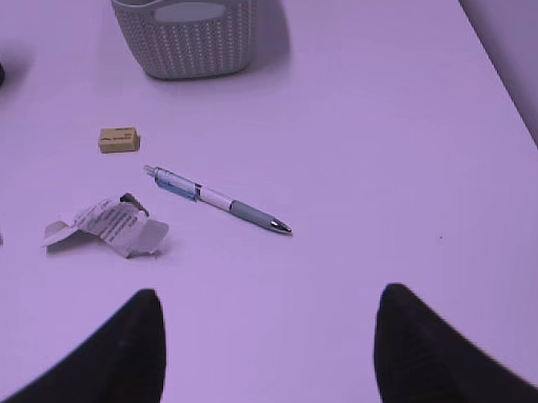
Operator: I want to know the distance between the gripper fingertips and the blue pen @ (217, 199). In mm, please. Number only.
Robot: 320
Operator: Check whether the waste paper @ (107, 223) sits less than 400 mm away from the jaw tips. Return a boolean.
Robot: True
